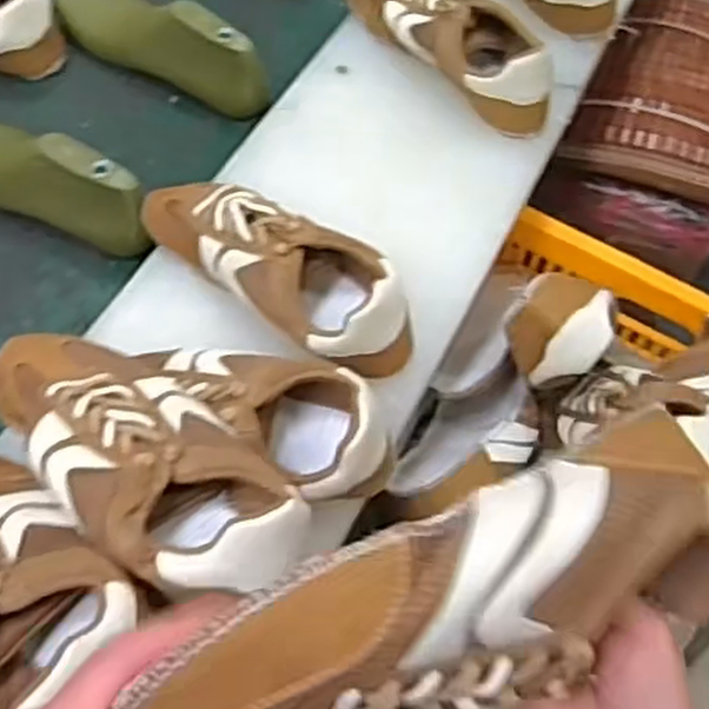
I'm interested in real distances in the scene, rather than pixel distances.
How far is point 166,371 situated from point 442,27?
398 millimetres

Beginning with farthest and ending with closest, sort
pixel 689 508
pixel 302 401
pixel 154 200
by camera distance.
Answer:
pixel 154 200, pixel 302 401, pixel 689 508

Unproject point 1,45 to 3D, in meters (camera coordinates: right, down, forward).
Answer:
(-0.335, -0.294, 0.838)

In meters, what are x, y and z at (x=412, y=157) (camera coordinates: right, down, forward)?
(0.053, -0.178, 0.798)

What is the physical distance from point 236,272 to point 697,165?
1.977 feet

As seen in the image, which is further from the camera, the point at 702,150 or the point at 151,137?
the point at 702,150

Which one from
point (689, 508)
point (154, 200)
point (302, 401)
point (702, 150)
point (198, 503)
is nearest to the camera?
point (689, 508)

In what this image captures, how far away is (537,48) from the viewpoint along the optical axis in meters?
0.751

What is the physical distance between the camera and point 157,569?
0.476m

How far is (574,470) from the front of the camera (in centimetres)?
31.9

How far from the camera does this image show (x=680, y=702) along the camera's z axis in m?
0.350

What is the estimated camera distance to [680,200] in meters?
1.030

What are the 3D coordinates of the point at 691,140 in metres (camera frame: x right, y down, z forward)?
(0.390, -0.247, 1.018)

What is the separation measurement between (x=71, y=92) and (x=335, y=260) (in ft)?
1.196

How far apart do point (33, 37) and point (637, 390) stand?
2.107 feet

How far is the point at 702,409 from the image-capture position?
0.679 metres

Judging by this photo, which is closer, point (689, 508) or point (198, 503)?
point (689, 508)

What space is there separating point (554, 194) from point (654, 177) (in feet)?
0.398

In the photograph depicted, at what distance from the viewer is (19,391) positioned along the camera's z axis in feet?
1.811

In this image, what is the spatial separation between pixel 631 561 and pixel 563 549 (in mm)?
27

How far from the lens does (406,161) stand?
797 millimetres

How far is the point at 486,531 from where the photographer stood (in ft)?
0.951

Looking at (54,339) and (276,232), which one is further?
(276,232)
